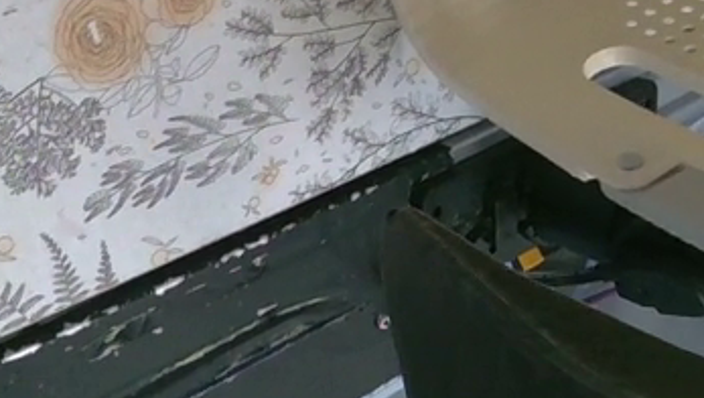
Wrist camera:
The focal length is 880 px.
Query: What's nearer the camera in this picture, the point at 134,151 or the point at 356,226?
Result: point at 134,151
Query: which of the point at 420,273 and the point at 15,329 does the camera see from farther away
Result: point at 15,329
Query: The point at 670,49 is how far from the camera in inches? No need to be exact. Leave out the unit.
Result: 15
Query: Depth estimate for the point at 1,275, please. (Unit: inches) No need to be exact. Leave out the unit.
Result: 13
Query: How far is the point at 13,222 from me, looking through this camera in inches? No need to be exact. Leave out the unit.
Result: 13
